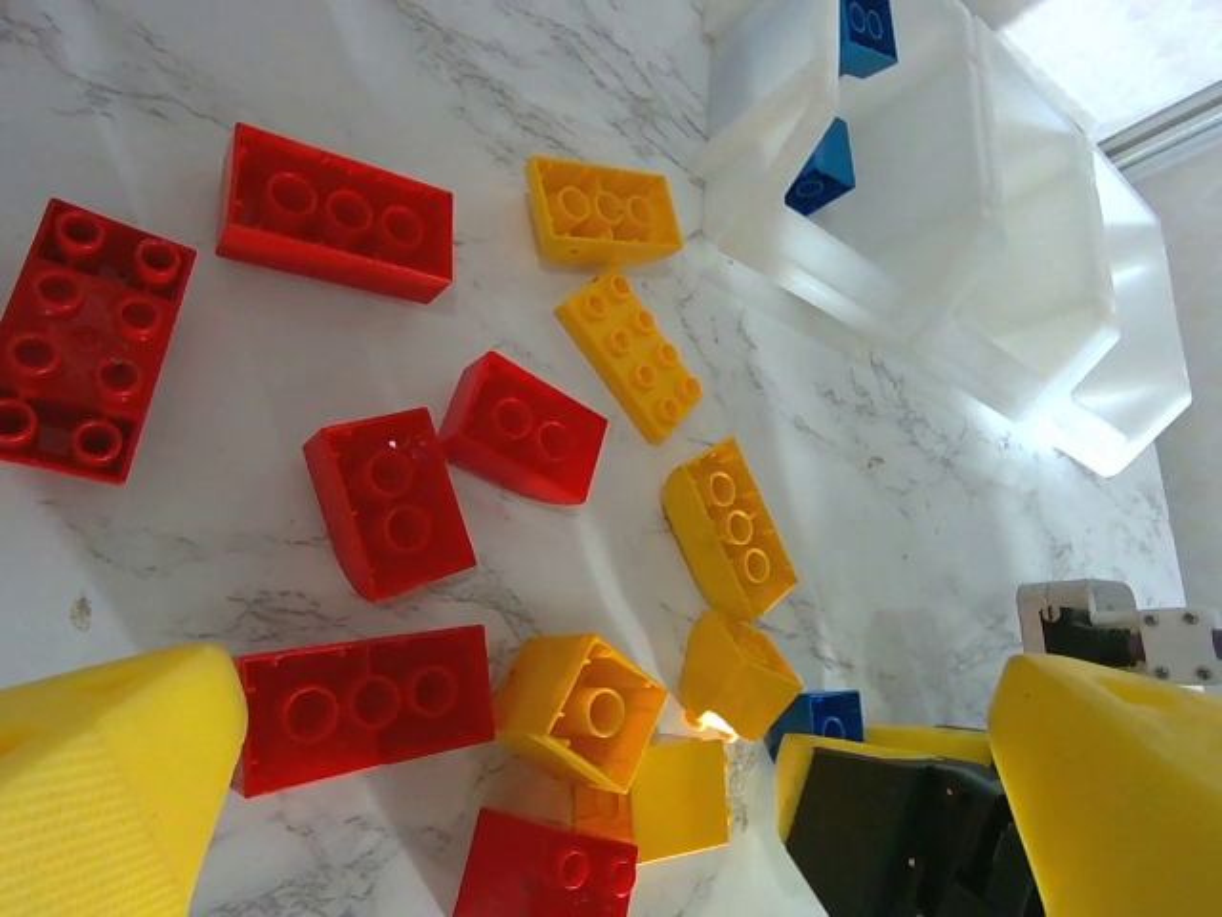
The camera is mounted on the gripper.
Query: If the long red lego at 308,211 and the yellow lego at 579,711 traded places in a tray, with the long red lego at 308,211 moving to where the yellow lego at 579,711 is, which way in the image would the long red lego at 308,211 move, right or left?
A. right
B. left
Result: A
Query: Does a leftward nudge carry the blue lego at 829,715 away from the centre or toward the centre of the image?
A. toward the centre
B. away from the centre
Result: A
Query: Sweeping your gaze from the left side of the picture, which of the blue lego at 829,715 or the yellow lego at 579,711 would you notice earlier?
A. the yellow lego
B. the blue lego
Result: A
Query: Where would you grab the long red lego at 308,211, its right or left side, to pull it in toward the middle of the image?
A. right
B. left
Result: A
